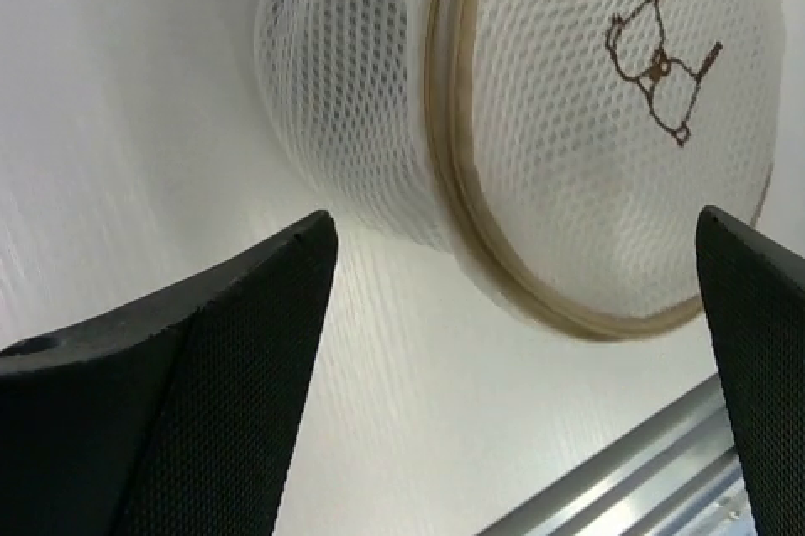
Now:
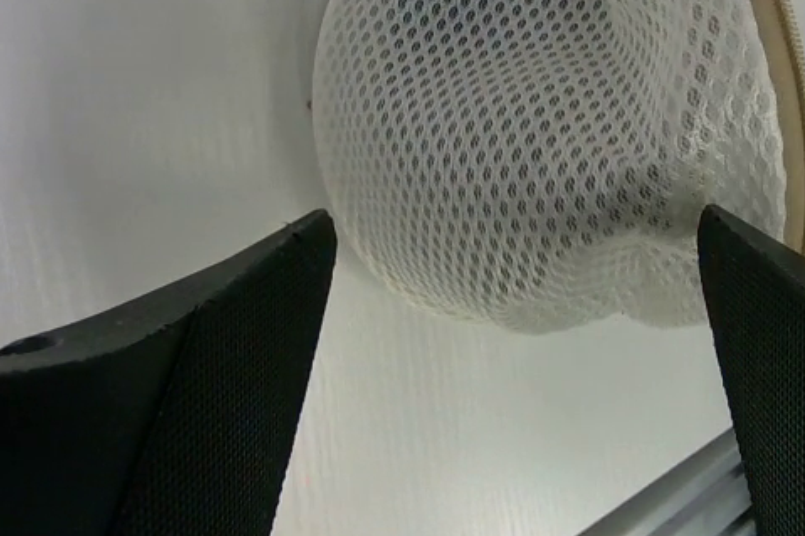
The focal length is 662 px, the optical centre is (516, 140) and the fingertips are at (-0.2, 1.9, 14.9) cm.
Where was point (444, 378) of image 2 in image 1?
[408, 345]
